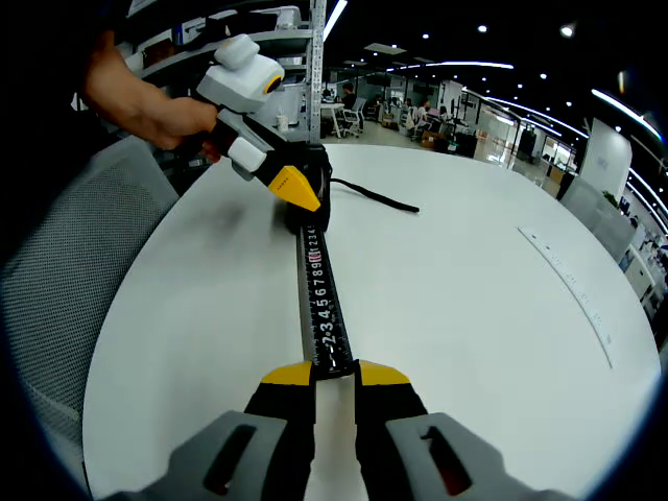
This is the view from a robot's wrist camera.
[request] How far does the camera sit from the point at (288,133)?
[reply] The depth is 0.942 meters.
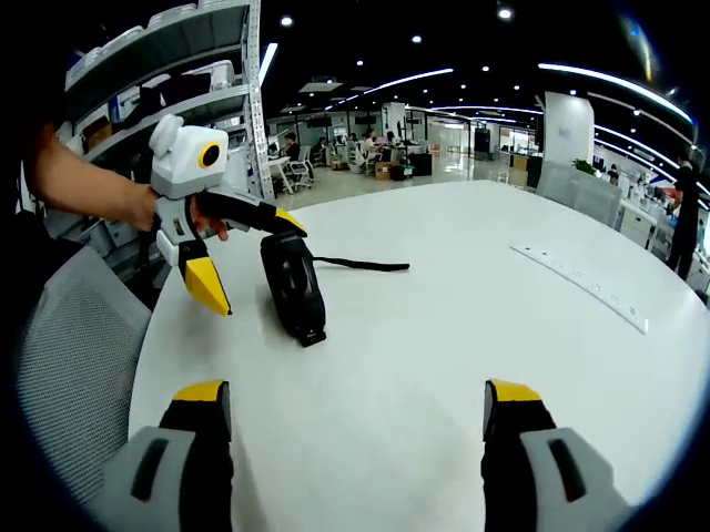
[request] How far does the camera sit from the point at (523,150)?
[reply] The depth is 4.248 meters.
